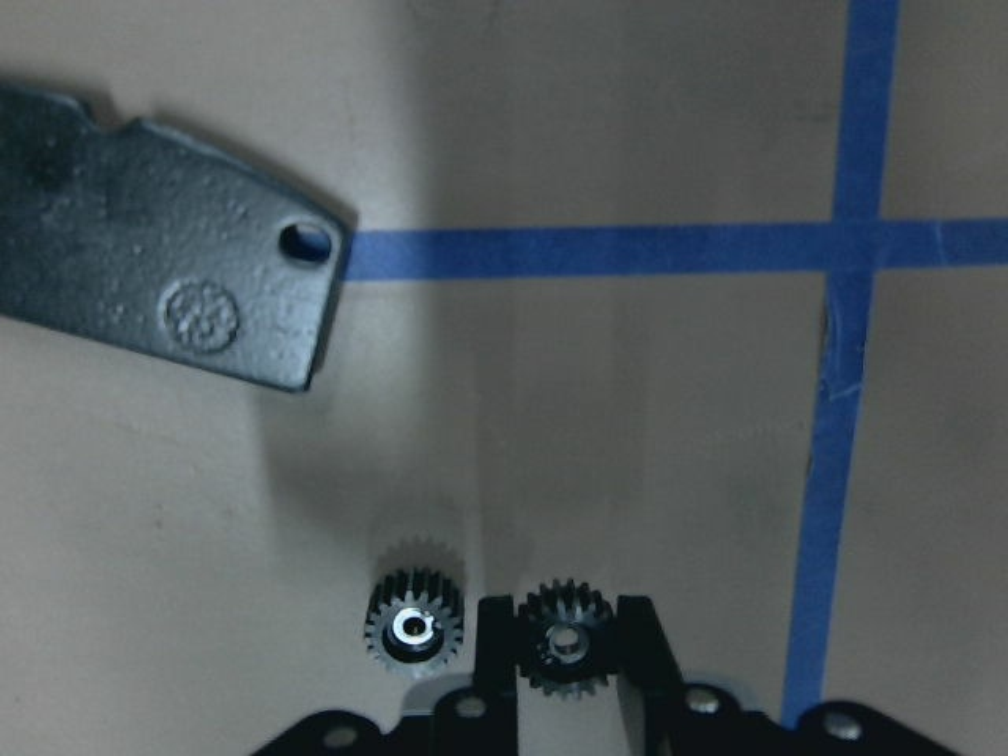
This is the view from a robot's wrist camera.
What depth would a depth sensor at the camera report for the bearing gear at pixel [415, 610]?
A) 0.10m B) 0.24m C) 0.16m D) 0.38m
C)
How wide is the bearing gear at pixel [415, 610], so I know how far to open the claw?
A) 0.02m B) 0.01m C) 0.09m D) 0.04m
A)
